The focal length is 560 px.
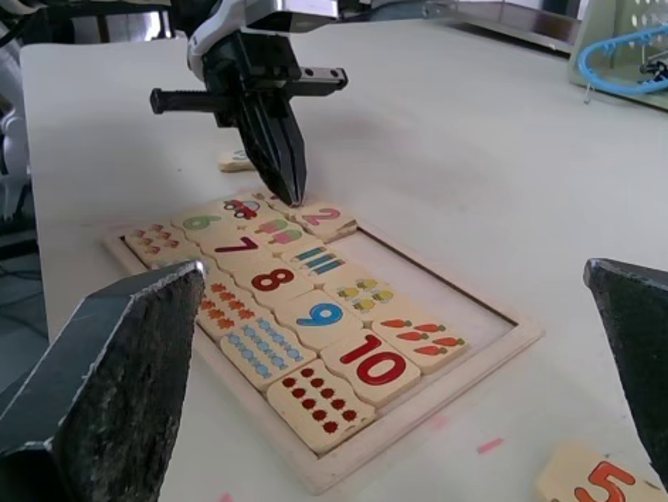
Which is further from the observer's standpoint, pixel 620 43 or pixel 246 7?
pixel 620 43

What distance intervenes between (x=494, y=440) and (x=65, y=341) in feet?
0.546

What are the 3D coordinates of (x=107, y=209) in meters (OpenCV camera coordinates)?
(-0.140, -0.026, 0.342)

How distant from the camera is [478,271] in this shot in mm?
282

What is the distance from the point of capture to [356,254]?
0.296 metres

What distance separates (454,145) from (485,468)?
11.41 inches

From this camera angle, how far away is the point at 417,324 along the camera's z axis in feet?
0.798

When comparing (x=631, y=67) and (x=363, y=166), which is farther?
(x=631, y=67)

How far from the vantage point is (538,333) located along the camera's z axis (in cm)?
24.2

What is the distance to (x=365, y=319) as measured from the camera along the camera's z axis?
0.803 feet

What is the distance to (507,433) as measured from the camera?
19.9cm

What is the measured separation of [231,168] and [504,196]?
18.5 cm

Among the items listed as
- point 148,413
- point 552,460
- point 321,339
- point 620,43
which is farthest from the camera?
point 620,43

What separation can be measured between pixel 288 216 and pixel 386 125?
179mm

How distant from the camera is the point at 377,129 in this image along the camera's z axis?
45.3cm

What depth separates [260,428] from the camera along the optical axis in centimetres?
19.9

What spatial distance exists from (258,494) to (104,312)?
128 millimetres

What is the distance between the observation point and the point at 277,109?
0.337m

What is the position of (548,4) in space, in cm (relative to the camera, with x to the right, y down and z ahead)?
(37.9, -43.6, 96.5)

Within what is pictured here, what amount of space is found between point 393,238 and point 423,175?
3.56 inches

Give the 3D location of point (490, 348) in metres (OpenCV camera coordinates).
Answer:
(0.066, 0.041, 0.234)

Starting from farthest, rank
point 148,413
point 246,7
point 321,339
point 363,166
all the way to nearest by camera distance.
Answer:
point 363,166, point 246,7, point 321,339, point 148,413

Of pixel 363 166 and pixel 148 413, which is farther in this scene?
pixel 363 166
